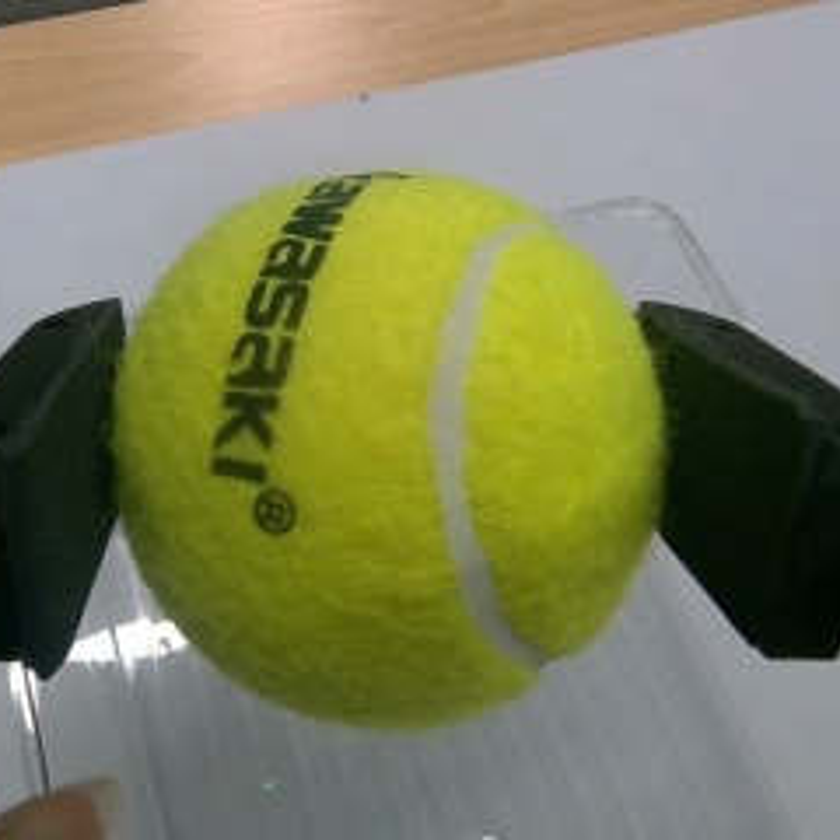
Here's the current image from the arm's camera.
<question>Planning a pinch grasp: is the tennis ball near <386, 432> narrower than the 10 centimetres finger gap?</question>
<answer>Yep</answer>
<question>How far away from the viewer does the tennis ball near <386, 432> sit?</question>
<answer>About 7.7 centimetres from the camera.</answer>
